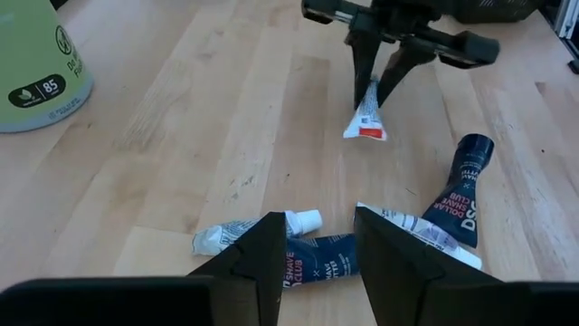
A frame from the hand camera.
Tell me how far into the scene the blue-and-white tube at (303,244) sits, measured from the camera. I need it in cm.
20.8cm.

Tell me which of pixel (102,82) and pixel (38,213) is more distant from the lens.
Pixel (102,82).

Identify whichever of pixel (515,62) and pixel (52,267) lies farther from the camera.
Pixel (515,62).

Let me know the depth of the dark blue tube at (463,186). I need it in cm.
24.5cm.

